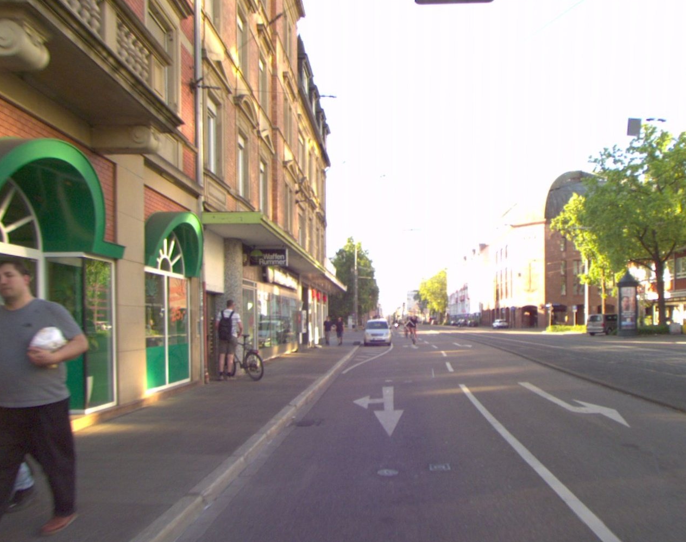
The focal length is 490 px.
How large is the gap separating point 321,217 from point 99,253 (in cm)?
2446

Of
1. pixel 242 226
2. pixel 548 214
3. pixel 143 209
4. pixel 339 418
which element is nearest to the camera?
pixel 339 418

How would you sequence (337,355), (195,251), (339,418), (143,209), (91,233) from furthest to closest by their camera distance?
(337,355) → (195,251) → (143,209) → (339,418) → (91,233)

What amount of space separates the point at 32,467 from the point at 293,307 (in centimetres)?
1957

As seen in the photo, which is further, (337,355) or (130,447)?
(337,355)

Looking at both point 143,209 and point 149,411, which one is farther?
point 143,209

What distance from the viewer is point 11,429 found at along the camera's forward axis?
322 centimetres

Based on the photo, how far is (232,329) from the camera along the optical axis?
12.3 m

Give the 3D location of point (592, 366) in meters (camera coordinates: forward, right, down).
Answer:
(14.89, 7.95, 3.05)

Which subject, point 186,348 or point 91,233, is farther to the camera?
point 186,348

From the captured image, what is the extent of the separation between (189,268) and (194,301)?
2.90ft

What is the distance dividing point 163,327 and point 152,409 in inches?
94.0

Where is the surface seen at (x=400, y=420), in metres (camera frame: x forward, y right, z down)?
(8.16, 1.00, 2.57)

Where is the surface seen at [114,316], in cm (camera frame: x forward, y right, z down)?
(783, -346, 75)

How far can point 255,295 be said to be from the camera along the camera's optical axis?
15.5 metres

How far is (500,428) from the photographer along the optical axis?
23.6 ft

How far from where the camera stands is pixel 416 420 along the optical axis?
26.7 feet

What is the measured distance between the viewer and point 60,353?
133 inches

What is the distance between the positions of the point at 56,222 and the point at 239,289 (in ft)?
22.0

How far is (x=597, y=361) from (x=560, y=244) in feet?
202

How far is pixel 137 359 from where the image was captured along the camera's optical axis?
842cm

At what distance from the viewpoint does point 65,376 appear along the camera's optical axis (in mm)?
3368

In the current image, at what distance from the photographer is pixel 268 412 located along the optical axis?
339 inches
